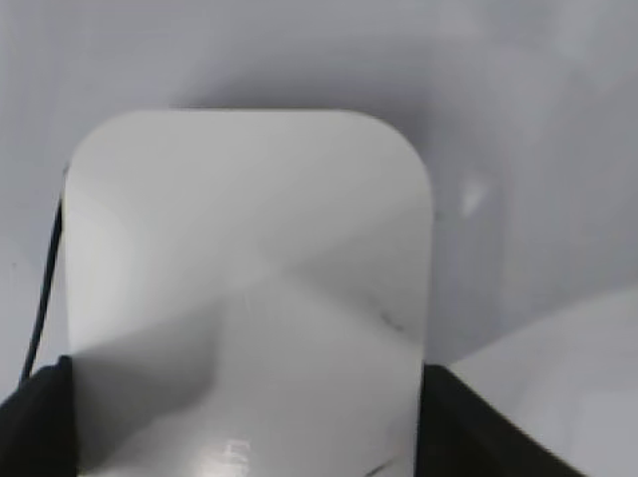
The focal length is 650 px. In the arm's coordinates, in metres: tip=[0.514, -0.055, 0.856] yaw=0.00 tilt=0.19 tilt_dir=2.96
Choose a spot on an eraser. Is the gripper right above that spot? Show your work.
Eraser: pixel (244, 362)
Going straight down, the gripper lands at: (240, 408)
Error right in the image ~ 0.002 m
Error up in the image ~ 0.015 m
Image right, in the arm's axes = (cos(yaw), sin(yaw)) = (cos(0.00), sin(0.00)) = (1.000, 0.000)
Image up, in the arm's axes = (-sin(yaw), cos(yaw)) = (0.000, 1.000)
Move = error right * image right + error up * image up = 0.002 * (1.000, 0.000) + 0.015 * (0.000, 1.000) = (0.002, 0.015) m
Goal = tip + move = (0.514, -0.055) + (0.002, 0.015) = (0.516, -0.040) m
Length of the move = sqrt(0.002**2 + 0.015**2) = 0.015 m
Lined up (within 0.02 m)? 0.015 < 0.02, so yes
